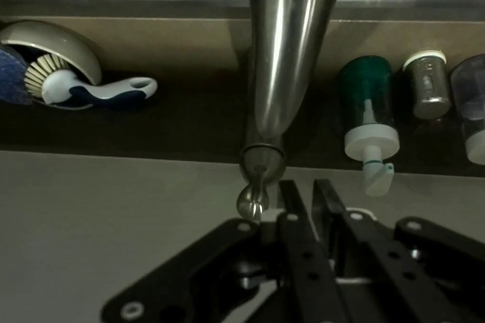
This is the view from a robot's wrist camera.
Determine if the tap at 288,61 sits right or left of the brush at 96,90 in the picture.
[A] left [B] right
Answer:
B
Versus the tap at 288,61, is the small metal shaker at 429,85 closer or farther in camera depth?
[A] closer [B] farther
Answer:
B
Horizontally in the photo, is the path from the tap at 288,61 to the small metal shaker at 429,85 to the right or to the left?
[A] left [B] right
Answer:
B
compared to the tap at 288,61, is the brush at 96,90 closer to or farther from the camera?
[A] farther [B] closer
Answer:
A
